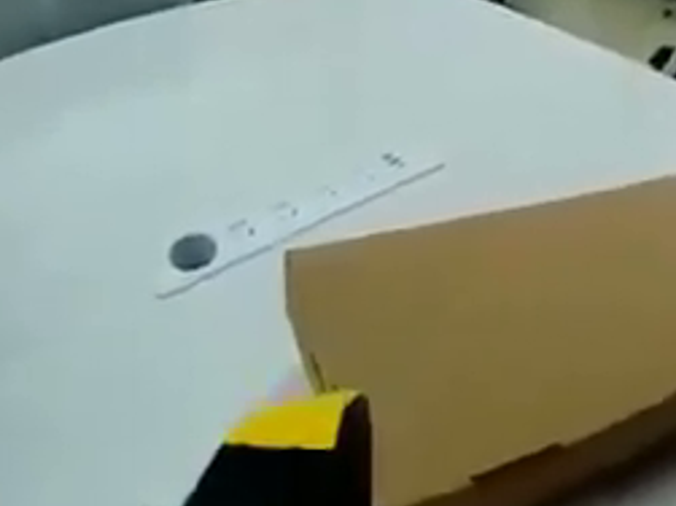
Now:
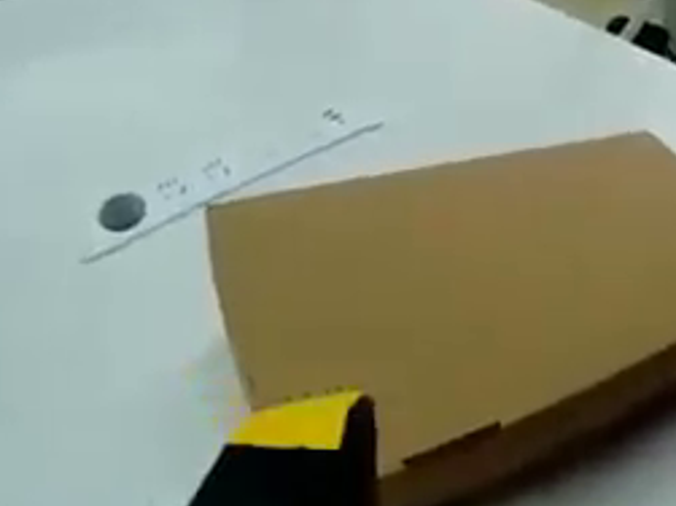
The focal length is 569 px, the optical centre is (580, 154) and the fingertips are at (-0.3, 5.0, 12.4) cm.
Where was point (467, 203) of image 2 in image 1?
[526, 247]
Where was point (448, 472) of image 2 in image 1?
[509, 491]
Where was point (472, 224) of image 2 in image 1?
[532, 267]
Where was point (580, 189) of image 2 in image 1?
[629, 233]
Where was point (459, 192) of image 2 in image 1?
[519, 237]
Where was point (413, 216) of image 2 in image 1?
[478, 260]
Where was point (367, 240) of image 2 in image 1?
[437, 283]
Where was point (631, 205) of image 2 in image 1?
out of view
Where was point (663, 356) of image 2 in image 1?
out of view
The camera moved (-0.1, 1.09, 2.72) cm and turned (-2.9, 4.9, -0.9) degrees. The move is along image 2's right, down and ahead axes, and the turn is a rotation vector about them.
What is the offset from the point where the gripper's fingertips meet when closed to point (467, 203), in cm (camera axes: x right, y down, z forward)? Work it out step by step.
In image 1: (526, 247)
Lens distortion: too large to triangulate
Estimated depth ≈ 29.2 cm
Right of the camera = (x − centre x) × depth ÷ focal length = (467 − 580) × 29.2 ÷ 569 = -5.8 cm
Down from the camera = (y − centre y) × depth ÷ focal length = (203 − 154) × 29.2 ÷ 569 = 2.5 cm
Offset = (right, down, depth) − fingertips = (-5.8, 2.5, 29.2) − (-0.3, 5.0, 12.4) = (-5.5, -2.5, 16.8) cm
Would the fingertips close on that exact spot? no
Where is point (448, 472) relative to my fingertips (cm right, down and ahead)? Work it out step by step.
In image 1: (509, 491)
Lens distortion: too large to triangulate
Estimated depth ≈ 19.2 cm
Right of the camera ≈ -5.1 cm
Down from the camera ≈ 12.4 cm
Offset = (right, down, depth) − fingertips = (-5.1, 12.4, 19.2) − (-0.3, 5.0, 12.4) = (-4.8, 7.4, 6.8) cm
Would the fingertips close on that exact spot? no
